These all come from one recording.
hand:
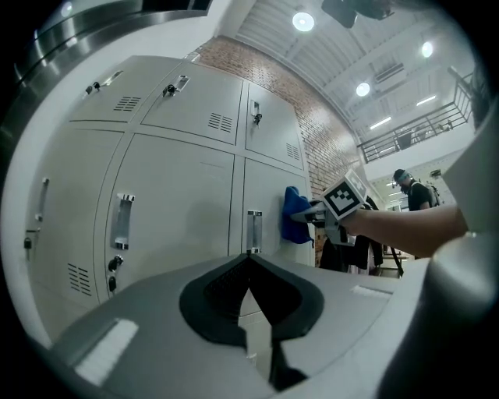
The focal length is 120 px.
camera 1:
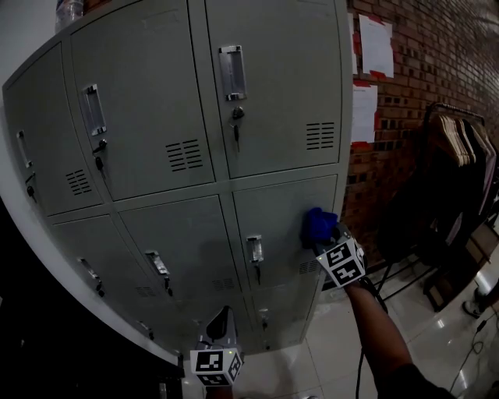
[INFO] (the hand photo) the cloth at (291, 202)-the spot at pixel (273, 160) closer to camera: cloth at (291, 202)
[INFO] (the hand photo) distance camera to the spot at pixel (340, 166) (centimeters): 196.7
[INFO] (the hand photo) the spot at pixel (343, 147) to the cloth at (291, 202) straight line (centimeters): 346.0
